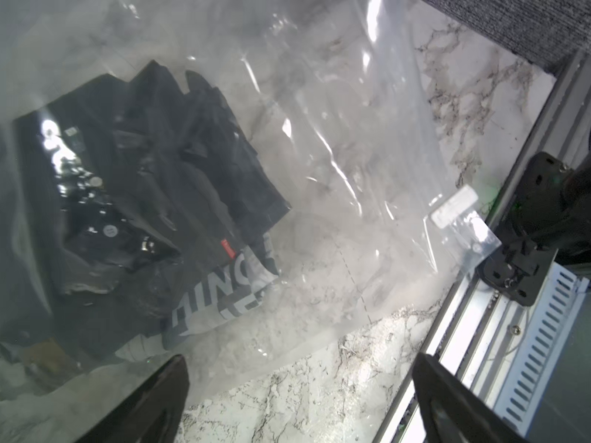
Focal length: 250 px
Relative to the camera, pixel (468, 175) sits at a depth of thirty-four centimetres.
Relative to the camera, pixel (509, 278) sits at a depth of thirty centimetres.
Relative to the camera, pixel (543, 289) sits at a depth of thirty centimetres.
